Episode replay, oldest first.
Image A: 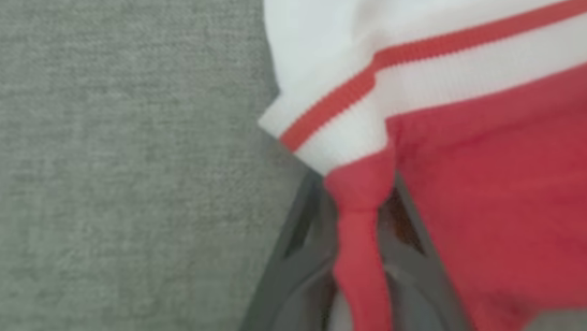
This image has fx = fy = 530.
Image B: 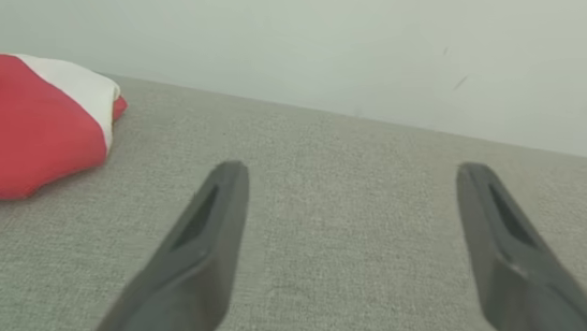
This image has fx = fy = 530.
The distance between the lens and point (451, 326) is 10.5 inches.
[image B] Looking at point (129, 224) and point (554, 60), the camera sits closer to point (129, 224).
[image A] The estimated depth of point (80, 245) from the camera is 3.8 inches.
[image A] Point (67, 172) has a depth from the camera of 4.0 inches.
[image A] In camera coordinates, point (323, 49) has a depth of 3.9 inches.
